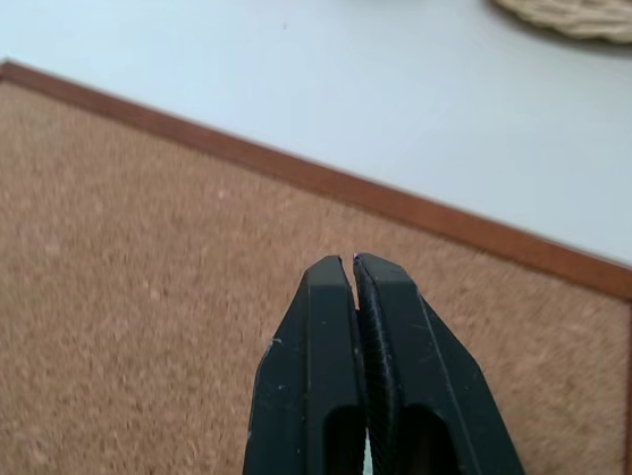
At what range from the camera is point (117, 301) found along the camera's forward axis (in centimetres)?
16.4

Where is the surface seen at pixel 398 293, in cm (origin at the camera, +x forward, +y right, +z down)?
(7.8, 1.4, 1.0)

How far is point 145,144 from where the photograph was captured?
228 millimetres

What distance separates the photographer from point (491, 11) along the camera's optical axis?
357mm

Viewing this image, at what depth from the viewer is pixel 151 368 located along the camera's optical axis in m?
0.15

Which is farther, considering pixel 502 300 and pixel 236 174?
pixel 236 174

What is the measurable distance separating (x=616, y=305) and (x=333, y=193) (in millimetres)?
119

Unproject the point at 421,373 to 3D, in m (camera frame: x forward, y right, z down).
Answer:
(0.064, 0.015, 0.019)

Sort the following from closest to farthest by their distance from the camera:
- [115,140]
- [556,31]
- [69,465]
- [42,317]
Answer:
[69,465], [42,317], [115,140], [556,31]

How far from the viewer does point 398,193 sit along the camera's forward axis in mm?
204

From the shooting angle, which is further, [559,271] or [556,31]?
[556,31]

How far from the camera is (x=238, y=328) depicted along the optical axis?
15.8cm

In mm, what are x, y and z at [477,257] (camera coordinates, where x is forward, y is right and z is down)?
(182, 65, 8)

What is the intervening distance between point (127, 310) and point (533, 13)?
0.34 metres

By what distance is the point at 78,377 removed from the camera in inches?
5.68

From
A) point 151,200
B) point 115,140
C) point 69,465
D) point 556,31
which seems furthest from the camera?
point 556,31

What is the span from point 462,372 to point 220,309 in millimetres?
112

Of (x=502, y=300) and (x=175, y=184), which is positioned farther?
(x=175, y=184)

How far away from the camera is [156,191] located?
0.20 metres

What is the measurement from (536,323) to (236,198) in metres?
0.13

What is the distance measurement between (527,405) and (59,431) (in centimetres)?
14.5

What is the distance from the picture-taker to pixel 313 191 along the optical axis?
0.678 ft

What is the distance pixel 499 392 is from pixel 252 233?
0.359 ft
